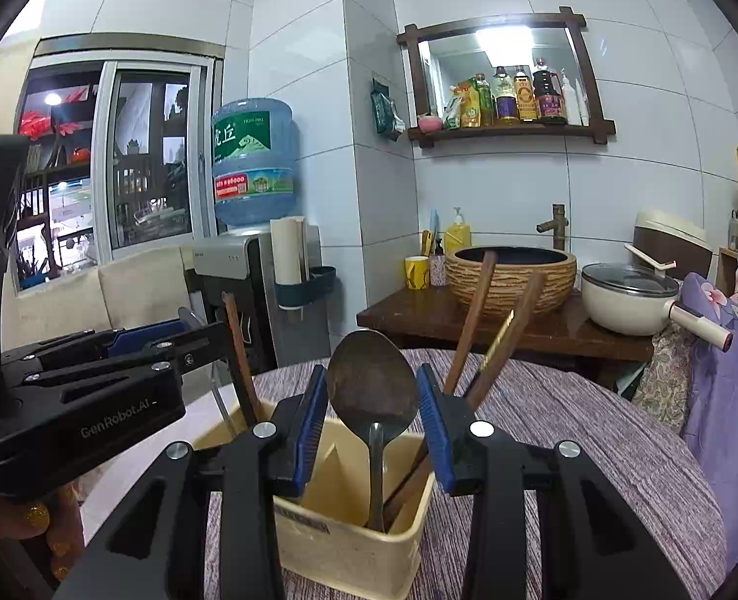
1. For this photo, is the point at <331, 222> or the yellow utensil box near <342, 541> closer to the camera?
[a] the yellow utensil box near <342, 541> [b] the point at <331, 222>
[a] the yellow utensil box near <342, 541>
2. I'd like the distance from the camera to the dark metal spoon near <372, 380>.
[a] 11.8 cm [b] 20.4 cm
[a] 11.8 cm
3. How far away does the point at <529, 305> sit from the point where this was shot?
[a] 85.6 cm [b] 11.2 cm [c] 22.1 cm [d] 43.5 cm
[b] 11.2 cm
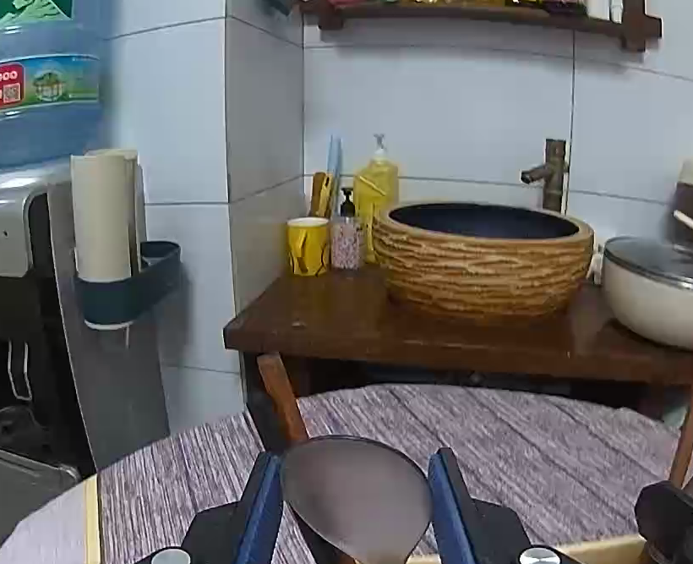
4. For this photo, is the point at <482, 482> or the pale spoon near <357, 508> closer to the camera?
[a] the point at <482, 482> [b] the pale spoon near <357, 508>
[b] the pale spoon near <357, 508>
5. I'd like the distance from the camera to the point at <369, 203>.
[a] 171.0 cm [b] 42.2 cm [c] 107.3 cm [d] 67.3 cm
[c] 107.3 cm
6. How far away does the point at <420, 277> sit from the point where this was shot?
[a] 303.8 cm [b] 39.1 cm [c] 77.4 cm [d] 153.3 cm
[c] 77.4 cm
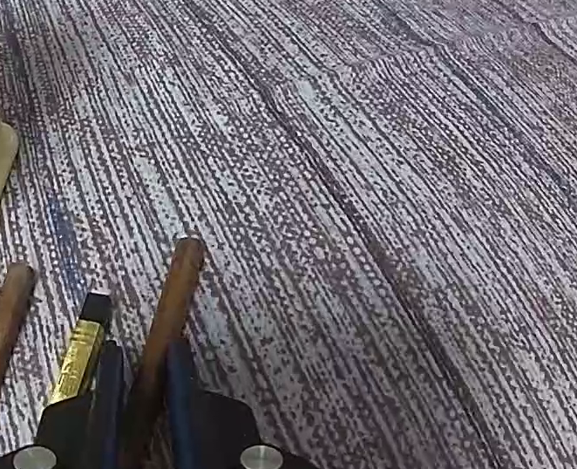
7. For this photo, is the point at <220, 132> or the point at <258, 464> closer to the camera?
[a] the point at <220, 132> [b] the point at <258, 464>
[b] the point at <258, 464>
8. I'd like the distance from the camera to the point at <308, 137>.
[a] 26.2 cm [b] 12.4 cm [c] 18.0 cm
[c] 18.0 cm
9. How far away does the point at <530, 95> sit from the point where this was shot?
[a] 20.9 cm [b] 13.0 cm
[a] 20.9 cm
